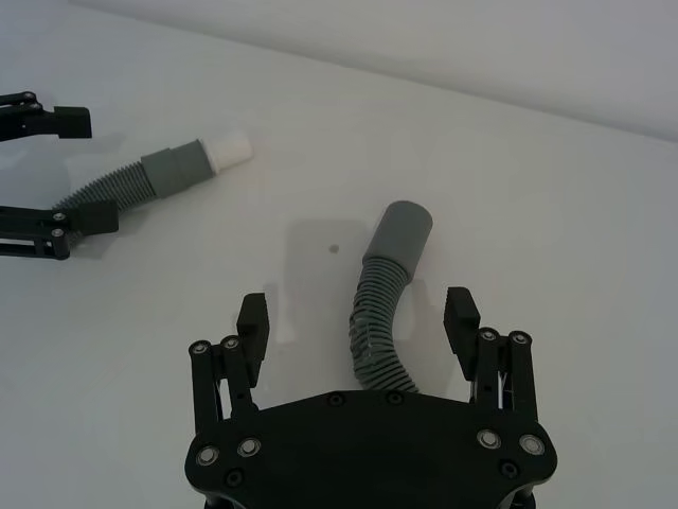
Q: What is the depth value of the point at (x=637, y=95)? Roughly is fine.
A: 29 cm
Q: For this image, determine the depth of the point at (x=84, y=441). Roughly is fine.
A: 19 cm
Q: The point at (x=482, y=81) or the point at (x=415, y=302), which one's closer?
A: The point at (x=415, y=302)
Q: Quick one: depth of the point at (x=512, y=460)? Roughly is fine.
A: 10 cm
